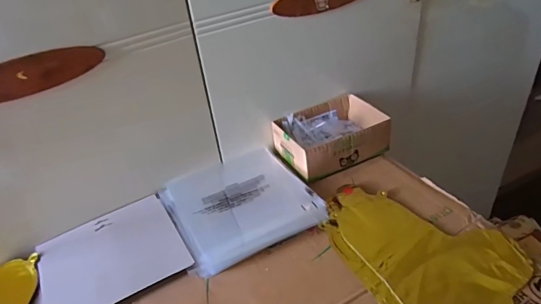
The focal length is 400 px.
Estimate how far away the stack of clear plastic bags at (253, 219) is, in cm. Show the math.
Edge pixels: (195, 262), (323, 199)
Physical size ≈ 23.5 cm
Size in pixels = √((323 − 195)² + (262 − 199)²) = 143 px
Distance from the camera = focal length × physical size / size in pixels = 400 × 23.5 / 143 = 65.7 cm
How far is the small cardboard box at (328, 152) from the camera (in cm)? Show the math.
Edge pixels: (280, 156), (388, 116)
Physical size ≈ 21.2 cm
Size in pixels = √((388 − 280)² + (156 − 116)²) = 115 px
Distance from the camera = focal length × physical size / size in pixels = 400 × 21.2 / 115 = 73.7 cm
